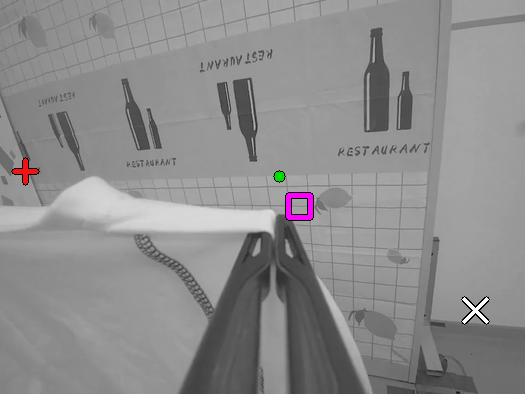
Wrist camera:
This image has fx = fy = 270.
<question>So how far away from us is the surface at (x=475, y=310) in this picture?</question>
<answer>763 millimeters.</answer>
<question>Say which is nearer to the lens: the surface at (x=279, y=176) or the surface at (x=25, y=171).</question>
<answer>The surface at (x=279, y=176).</answer>
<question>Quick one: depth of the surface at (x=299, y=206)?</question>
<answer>629 millimeters.</answer>
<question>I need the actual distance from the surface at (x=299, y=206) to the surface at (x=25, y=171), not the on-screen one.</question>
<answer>923 millimeters.</answer>
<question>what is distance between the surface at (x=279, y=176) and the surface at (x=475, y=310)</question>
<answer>700 millimeters.</answer>
